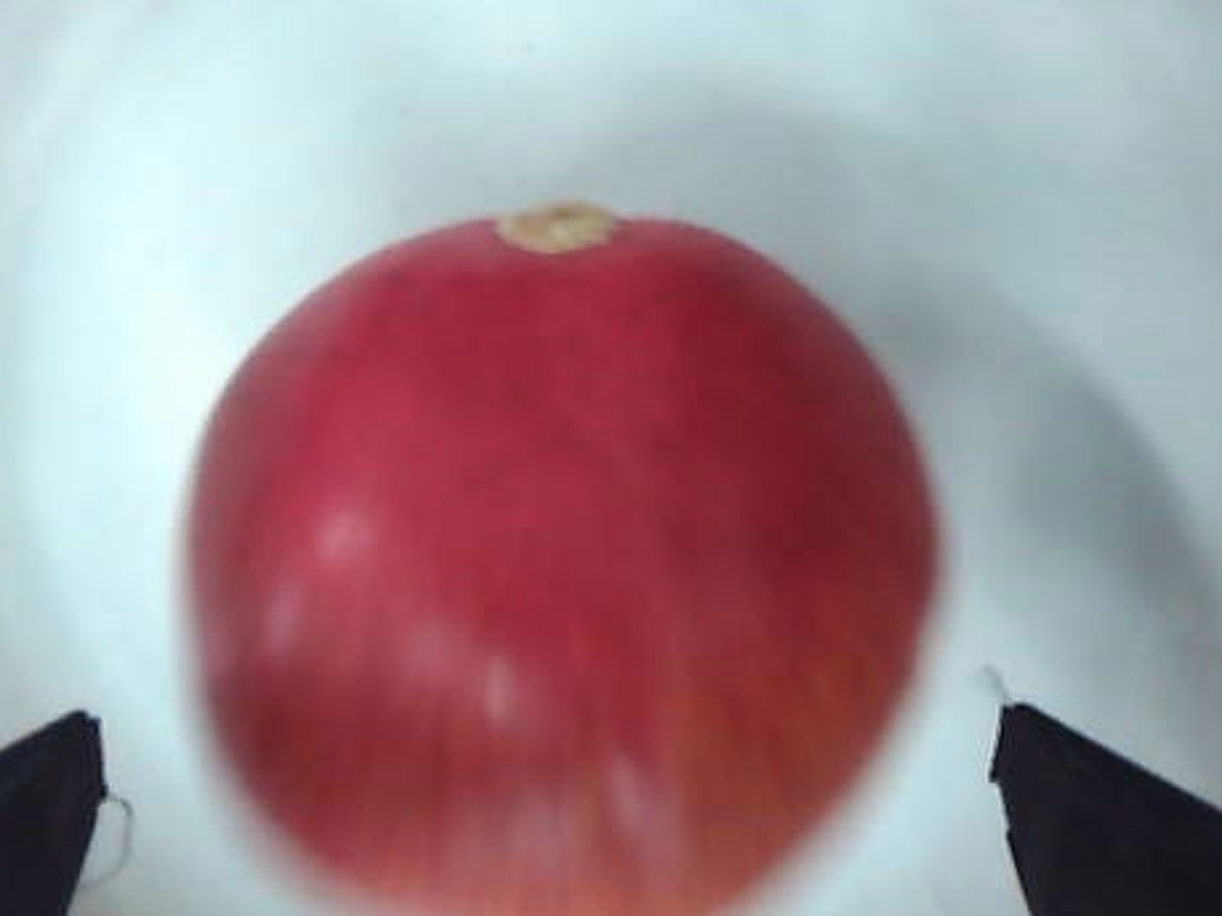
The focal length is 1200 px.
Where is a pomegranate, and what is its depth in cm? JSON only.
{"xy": [571, 571], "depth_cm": 9.7}
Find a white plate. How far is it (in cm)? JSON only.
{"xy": [1167, 251], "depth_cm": 14.5}
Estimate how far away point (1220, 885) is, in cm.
8.6
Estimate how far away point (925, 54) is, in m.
0.144
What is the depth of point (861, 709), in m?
0.109
